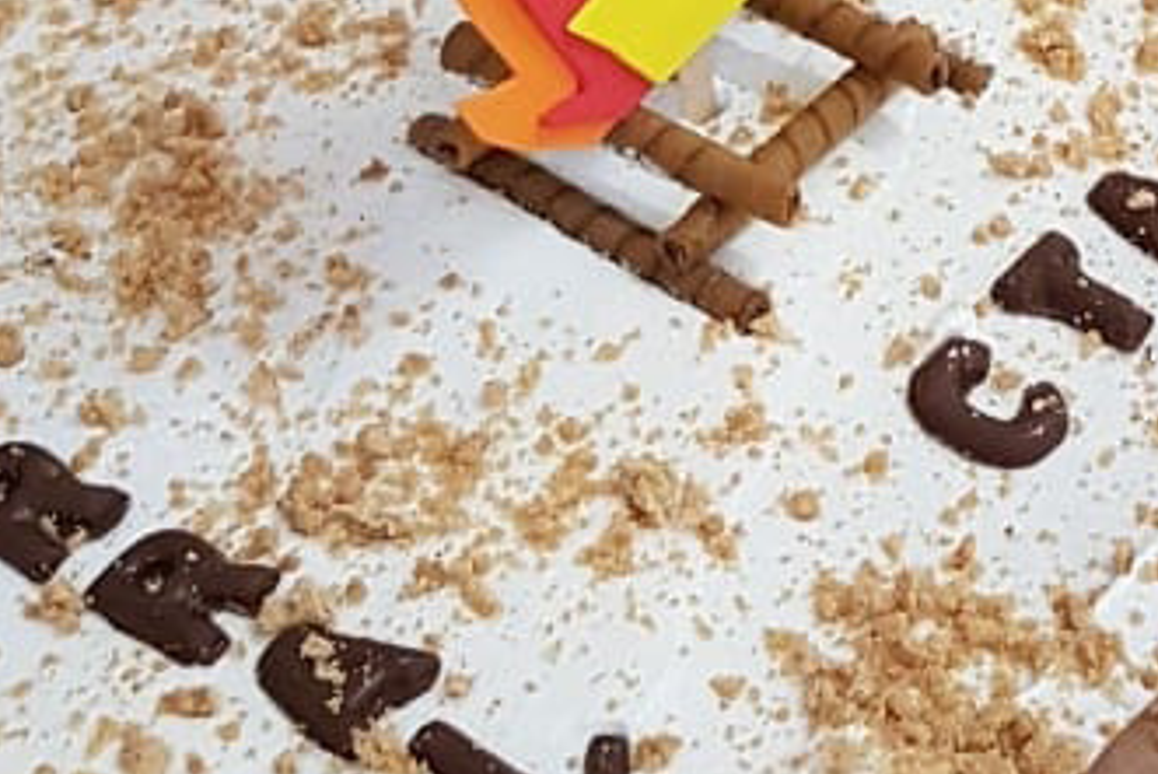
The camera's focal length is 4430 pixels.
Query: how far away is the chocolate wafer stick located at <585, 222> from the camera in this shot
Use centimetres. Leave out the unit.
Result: 92.0
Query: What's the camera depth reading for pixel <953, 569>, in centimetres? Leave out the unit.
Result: 87.1
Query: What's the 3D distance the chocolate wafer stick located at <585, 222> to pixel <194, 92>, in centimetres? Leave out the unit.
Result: 9.8
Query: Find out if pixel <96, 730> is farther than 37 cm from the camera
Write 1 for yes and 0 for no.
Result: 1
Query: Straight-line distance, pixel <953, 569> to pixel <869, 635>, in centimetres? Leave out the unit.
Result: 2.4
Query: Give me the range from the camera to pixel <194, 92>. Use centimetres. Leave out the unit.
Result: 95.5
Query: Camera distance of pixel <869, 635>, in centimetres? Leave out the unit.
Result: 85.9
